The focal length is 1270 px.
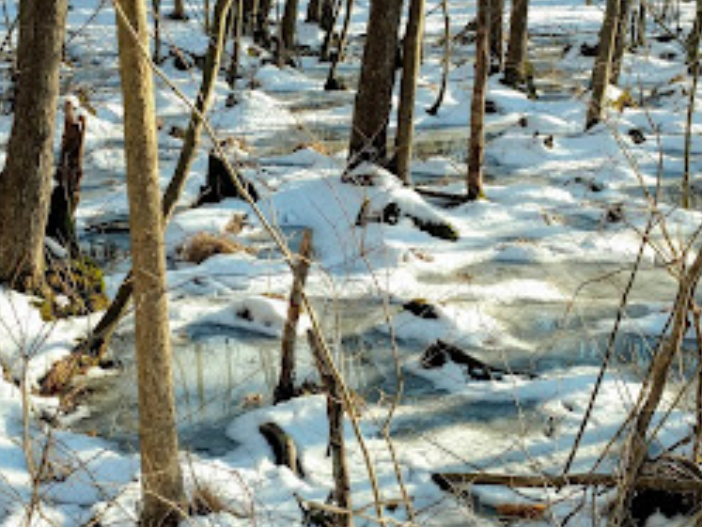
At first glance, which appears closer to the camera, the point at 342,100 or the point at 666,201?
the point at 666,201

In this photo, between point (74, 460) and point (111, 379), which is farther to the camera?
point (111, 379)

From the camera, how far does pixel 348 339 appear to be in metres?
8.09

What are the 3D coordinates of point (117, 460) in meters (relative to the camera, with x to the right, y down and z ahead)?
(-1.09, 0.92, 5.94)

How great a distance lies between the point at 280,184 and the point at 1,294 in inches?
143

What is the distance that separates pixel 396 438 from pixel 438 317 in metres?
1.72

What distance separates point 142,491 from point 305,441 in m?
1.45

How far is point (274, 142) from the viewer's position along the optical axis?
43.3 feet

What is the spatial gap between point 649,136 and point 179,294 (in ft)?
22.9

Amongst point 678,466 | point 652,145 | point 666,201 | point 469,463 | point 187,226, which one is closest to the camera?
point 678,466

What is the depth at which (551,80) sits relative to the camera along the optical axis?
17.1 meters

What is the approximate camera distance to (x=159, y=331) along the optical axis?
4810mm

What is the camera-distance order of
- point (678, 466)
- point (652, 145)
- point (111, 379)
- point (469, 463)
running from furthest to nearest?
point (652, 145) > point (111, 379) > point (469, 463) > point (678, 466)

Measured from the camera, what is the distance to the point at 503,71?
16336mm

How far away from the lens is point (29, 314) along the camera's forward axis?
7.74m

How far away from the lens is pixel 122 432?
21.8ft

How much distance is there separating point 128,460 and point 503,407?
2238mm

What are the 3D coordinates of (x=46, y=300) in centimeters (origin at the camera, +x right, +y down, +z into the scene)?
(-188, 23, 790)

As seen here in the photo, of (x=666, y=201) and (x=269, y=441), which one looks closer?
(x=269, y=441)

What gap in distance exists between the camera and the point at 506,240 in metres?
10.3

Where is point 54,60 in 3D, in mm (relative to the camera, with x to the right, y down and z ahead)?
(-1782, -1223, 7699)

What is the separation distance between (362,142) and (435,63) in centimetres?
745

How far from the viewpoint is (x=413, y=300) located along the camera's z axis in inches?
333
